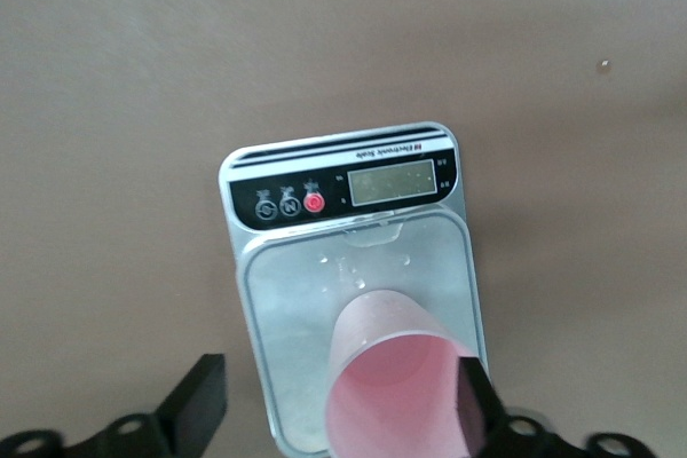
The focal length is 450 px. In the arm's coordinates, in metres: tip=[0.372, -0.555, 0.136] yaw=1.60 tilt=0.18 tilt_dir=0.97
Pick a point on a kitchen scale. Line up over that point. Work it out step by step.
Kitchen scale: at (286, 302)
Where the gripper would land: (327, 274)
Error right in the picture ≈ -0.024 m
Error up in the picture ≈ -0.015 m
Picture right, in the arm's axes = (cos(yaw), sin(yaw)) = (cos(1.60), sin(1.60)) = (-0.029, 1.000)
Picture up, in the arm's axes = (-sin(yaw), cos(yaw)) = (-1.000, -0.029)
Move = error right × picture right + error up × picture up = -0.024 × (-0.029, 1.000) + (-0.015) × (-1.000, -0.029) = (0.016, -0.024) m
Goal = tip + move = (0.372, -0.555) + (0.016, -0.024) = (0.388, -0.579) m
Length of the move = √(0.016² + (-0.024)²) = 0.029 m
Lined up before the move (within 0.02 m)? 0.029 ≥ 0.02, so no
